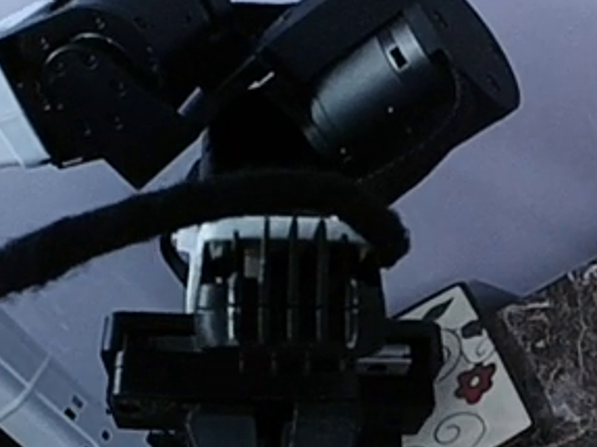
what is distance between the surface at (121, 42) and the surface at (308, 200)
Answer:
13.3cm
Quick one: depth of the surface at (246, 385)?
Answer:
19.3cm
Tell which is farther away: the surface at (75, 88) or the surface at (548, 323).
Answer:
the surface at (548, 323)
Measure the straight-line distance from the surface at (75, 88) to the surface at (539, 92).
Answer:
45.0cm
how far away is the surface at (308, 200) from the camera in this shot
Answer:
12.6cm
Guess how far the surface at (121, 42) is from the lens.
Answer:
22.9cm
